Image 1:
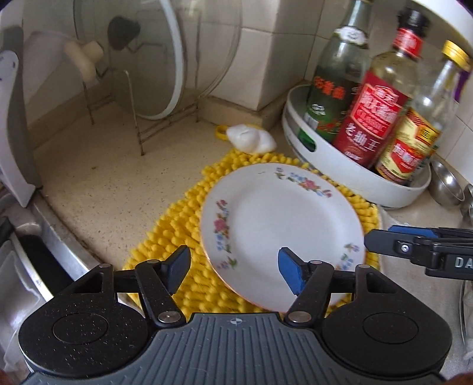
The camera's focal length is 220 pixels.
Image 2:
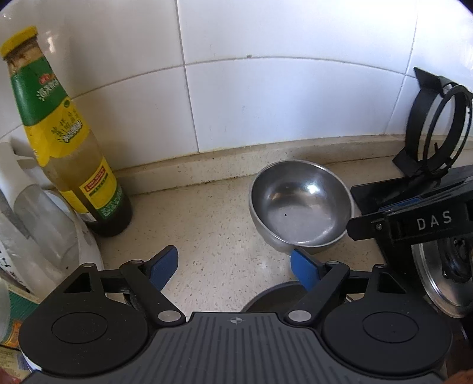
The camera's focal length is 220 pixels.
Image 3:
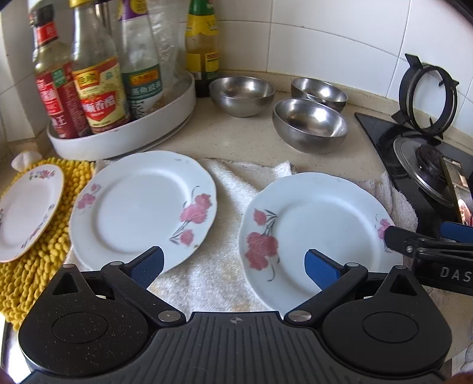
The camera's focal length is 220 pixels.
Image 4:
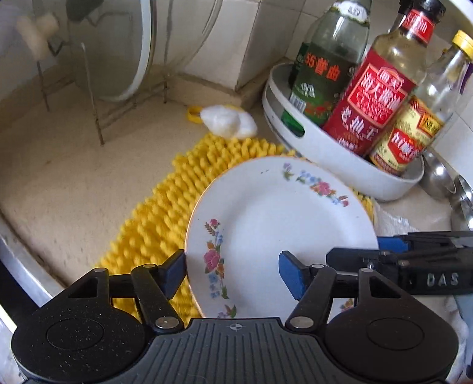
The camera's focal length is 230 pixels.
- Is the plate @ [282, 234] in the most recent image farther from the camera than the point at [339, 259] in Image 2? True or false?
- false
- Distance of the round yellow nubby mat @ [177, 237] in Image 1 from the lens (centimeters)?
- 19.9 cm
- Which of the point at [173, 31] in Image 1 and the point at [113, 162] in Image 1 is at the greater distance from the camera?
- the point at [113, 162] in Image 1
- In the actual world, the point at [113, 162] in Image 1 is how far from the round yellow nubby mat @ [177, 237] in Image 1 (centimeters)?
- 16.0 cm
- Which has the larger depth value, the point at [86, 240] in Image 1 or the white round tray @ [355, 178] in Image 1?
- the white round tray @ [355, 178] in Image 1
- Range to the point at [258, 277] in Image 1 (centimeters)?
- 18.2 cm
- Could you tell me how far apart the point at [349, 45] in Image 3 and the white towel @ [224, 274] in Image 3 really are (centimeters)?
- 52.5 cm
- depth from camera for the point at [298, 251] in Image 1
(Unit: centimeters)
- 20.5 cm
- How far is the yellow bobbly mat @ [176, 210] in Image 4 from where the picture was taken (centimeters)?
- 18.5 cm
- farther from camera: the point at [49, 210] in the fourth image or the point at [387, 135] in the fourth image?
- the point at [387, 135] in the fourth image
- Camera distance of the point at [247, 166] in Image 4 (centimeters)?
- 18.5 cm
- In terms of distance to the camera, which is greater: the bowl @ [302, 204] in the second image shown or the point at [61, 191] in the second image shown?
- the bowl @ [302, 204] in the second image shown
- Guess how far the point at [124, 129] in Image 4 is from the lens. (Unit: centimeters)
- 25.0 cm
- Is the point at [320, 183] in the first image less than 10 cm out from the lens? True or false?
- false
